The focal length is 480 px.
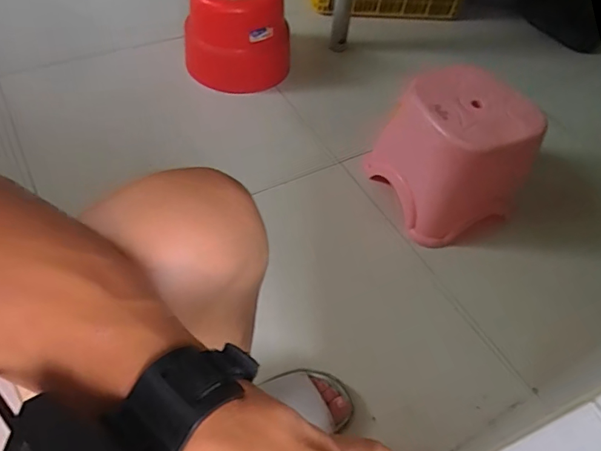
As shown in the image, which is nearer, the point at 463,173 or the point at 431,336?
the point at 463,173

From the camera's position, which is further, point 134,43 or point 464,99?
point 134,43

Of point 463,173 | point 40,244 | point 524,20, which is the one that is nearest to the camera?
point 40,244

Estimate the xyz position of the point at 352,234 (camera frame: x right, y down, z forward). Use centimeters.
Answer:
(11.1, 2.0, 101.0)

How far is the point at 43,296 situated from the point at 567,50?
65.34 inches

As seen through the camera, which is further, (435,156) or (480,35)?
(480,35)

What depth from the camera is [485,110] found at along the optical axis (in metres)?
0.859

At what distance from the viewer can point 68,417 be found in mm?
193

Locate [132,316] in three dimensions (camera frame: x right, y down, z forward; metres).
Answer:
(-0.080, 0.044, 0.228)

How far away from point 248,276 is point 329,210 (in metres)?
0.688

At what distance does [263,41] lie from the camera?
113.8 centimetres

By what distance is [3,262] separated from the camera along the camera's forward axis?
233mm

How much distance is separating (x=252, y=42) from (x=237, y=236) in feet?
3.029

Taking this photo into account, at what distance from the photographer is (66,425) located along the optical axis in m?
0.190

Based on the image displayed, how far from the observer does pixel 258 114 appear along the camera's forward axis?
127.4 cm

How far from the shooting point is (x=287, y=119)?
1282 millimetres

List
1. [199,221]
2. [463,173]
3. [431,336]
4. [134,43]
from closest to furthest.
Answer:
1. [199,221]
2. [463,173]
3. [431,336]
4. [134,43]

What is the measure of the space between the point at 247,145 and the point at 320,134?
207mm

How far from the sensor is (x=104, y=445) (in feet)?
0.598

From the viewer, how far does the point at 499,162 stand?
2.774ft

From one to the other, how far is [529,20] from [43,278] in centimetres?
165.9

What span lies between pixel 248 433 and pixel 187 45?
3.780 ft

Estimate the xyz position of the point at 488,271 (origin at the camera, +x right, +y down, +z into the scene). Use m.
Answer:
(0.361, 0.089, 0.913)
